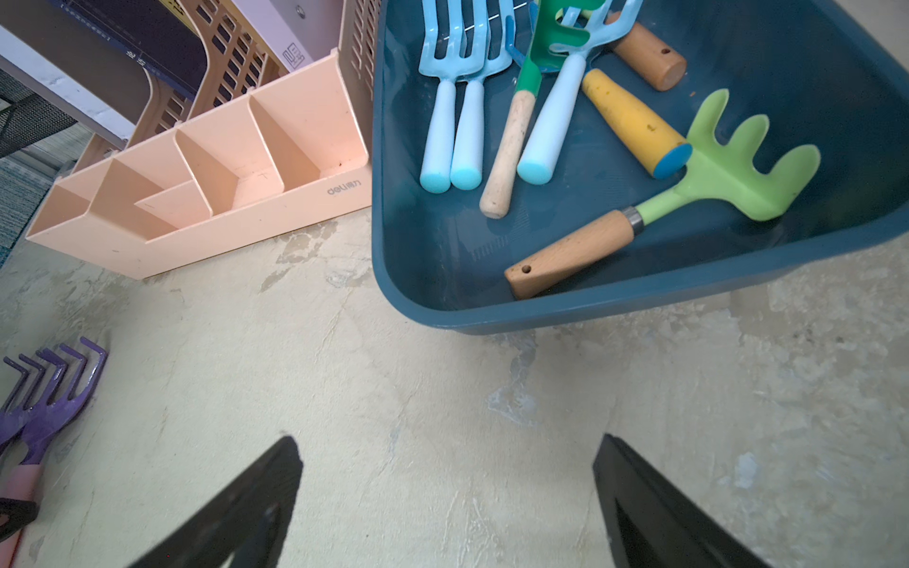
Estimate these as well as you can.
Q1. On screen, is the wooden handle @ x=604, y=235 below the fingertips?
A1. No.

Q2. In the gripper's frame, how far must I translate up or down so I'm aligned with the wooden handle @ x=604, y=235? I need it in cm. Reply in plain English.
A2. For the arm to point straight at the wooden handle @ x=604, y=235, its up/down shift in the gripper's frame is 2.4 centimetres up.

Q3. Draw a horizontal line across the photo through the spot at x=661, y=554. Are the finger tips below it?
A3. No.

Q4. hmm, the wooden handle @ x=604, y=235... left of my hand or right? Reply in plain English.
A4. Relative to the gripper, the wooden handle @ x=604, y=235 is on the right.

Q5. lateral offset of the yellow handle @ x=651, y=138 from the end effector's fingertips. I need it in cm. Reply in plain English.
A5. The side offset from the fingertips to the yellow handle @ x=651, y=138 works out to 12.9 centimetres right.

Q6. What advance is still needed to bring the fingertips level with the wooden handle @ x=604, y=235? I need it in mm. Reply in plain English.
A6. In the pointing direction, the distance still to close between the jaws and the wooden handle @ x=604, y=235 is 126 millimetres.

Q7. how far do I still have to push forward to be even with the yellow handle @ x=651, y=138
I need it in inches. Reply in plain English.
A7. The yellow handle @ x=651, y=138 lies ahead of the gripper tips, along the gripper axis, by 6.4 inches.

